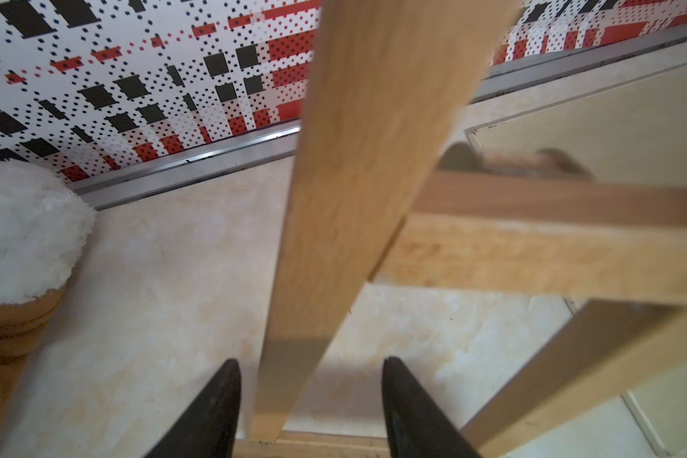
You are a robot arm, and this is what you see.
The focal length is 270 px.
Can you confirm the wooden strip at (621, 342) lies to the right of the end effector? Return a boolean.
true
